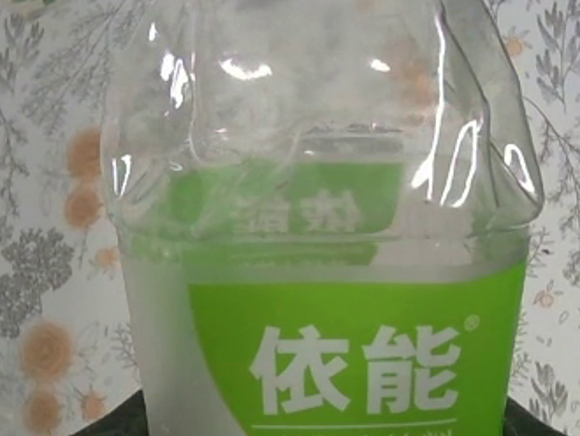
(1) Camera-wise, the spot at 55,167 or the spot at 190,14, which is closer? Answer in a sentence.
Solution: Comparing how far the spot at 55,167 and the spot at 190,14 are from the camera, the nearer is the spot at 190,14.
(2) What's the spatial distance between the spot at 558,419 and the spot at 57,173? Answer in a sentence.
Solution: The vector from the spot at 558,419 to the spot at 57,173 has a length of 38.8 cm.
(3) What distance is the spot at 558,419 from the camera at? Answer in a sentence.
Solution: The camera's distance to the spot at 558,419 comes out to 39.5 cm.
